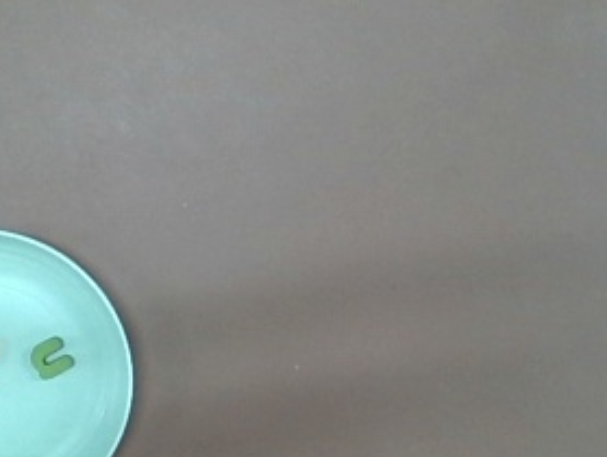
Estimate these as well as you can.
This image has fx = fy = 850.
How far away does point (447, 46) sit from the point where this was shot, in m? 0.578m
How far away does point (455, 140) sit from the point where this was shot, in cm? 58.2cm
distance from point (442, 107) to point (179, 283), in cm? 21.0cm
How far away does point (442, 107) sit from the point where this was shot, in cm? 58.0cm
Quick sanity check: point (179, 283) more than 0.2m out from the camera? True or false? true
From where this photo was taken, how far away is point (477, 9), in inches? 22.8in
